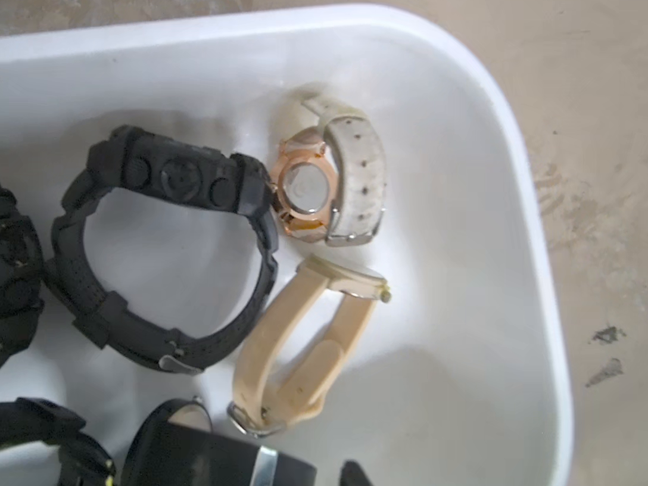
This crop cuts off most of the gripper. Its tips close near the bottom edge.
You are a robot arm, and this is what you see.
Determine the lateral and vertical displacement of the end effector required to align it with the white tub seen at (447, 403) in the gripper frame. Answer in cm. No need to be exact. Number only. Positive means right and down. [+7, +3]
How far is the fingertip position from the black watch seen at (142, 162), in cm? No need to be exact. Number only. 8
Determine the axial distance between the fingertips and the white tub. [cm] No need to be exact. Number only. 5
